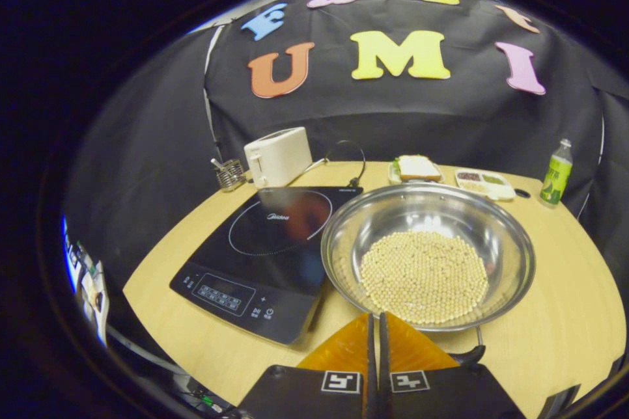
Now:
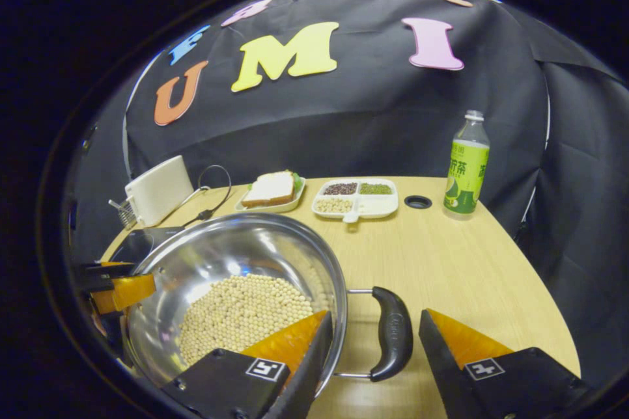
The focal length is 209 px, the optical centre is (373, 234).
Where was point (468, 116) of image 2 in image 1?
[562, 142]
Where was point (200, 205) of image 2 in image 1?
[330, 173]
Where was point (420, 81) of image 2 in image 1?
[515, 99]
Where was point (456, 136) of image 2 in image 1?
[554, 153]
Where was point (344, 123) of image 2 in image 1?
[458, 124]
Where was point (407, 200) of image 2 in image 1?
[515, 191]
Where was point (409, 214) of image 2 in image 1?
[519, 200]
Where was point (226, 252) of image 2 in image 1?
[433, 207]
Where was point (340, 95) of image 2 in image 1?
[455, 100]
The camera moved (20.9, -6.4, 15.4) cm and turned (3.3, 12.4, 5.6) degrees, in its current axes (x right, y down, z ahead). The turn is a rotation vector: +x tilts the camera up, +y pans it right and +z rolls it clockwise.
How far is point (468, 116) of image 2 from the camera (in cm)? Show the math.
In image 1: (562, 142)
Lens distortion: too large to triangulate
Depth by eye: about 25.4 cm
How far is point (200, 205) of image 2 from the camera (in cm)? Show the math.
In image 1: (330, 173)
Lens distortion: too large to triangulate
Depth by eye: about 42.2 cm
